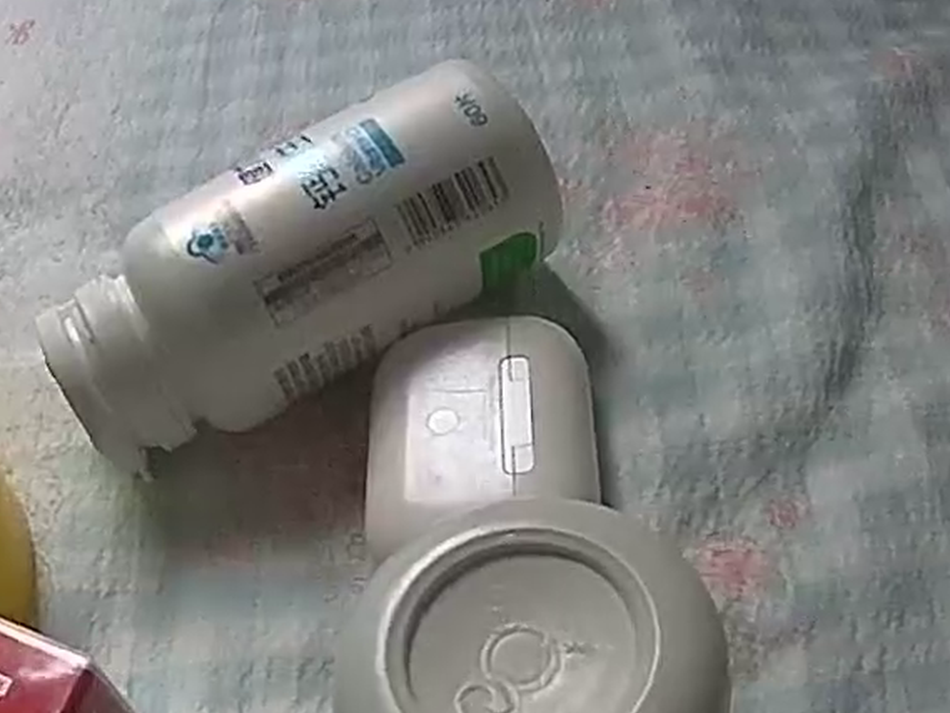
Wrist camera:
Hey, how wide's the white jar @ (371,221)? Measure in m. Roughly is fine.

0.05 m

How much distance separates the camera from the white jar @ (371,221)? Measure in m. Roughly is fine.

0.19 m

